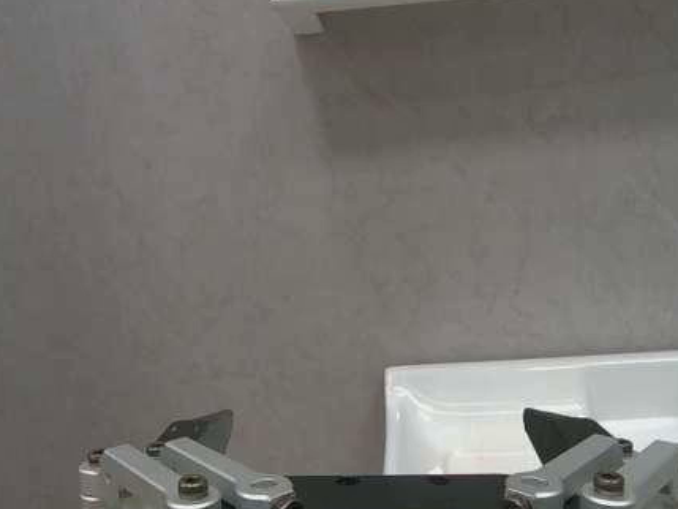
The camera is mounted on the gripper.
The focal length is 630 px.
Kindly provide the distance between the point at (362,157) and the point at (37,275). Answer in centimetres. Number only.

39.8

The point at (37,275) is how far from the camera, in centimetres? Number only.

71.7

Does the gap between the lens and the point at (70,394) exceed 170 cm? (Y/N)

N

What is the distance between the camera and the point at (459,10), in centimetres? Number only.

61.7

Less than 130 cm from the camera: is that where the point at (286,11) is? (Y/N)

Y

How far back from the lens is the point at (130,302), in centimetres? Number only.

71.5

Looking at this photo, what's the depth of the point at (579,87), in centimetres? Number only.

64.0

